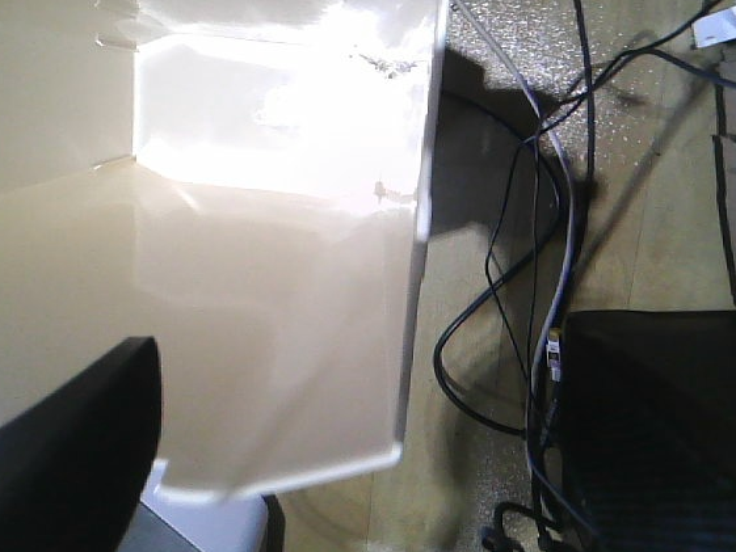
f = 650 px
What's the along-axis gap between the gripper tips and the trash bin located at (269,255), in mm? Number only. 336
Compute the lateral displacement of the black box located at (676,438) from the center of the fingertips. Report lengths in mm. right by 40
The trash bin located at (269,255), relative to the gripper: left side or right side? left
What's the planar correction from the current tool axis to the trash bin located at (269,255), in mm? left by 65, down by 125
